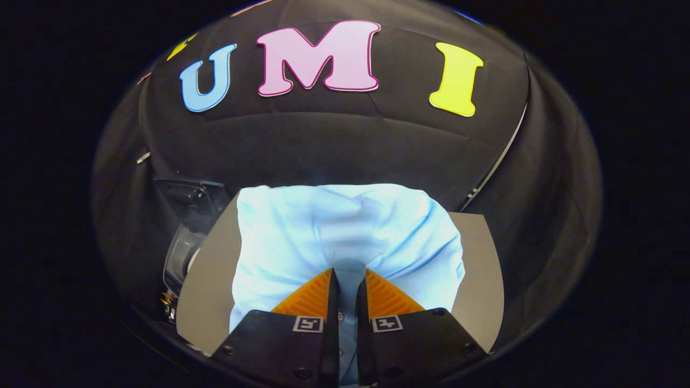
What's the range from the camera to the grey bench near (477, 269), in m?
Around 0.151 m.
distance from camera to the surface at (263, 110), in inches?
Roughly 17.2 in.
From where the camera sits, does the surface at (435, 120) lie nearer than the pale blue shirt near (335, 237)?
No
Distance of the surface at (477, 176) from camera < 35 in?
Yes
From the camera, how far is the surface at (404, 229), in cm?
About 16.7 cm from the camera.
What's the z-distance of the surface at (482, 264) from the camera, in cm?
Depth: 15.4 cm.
